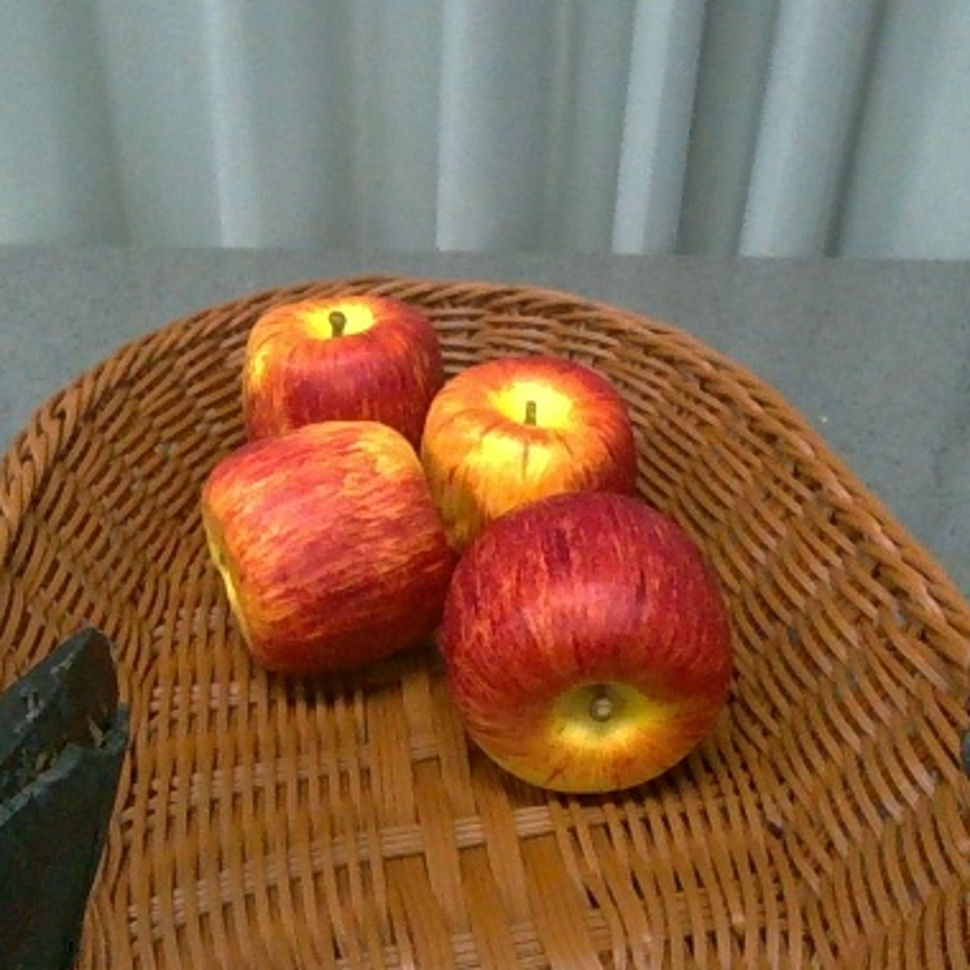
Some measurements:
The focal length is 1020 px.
> Quick one: lateral offset from the jaws to the apples?
26 millimetres to the right
> How far ahead along the tool axis is the apples from the TCP?
Approximately 92 millimetres
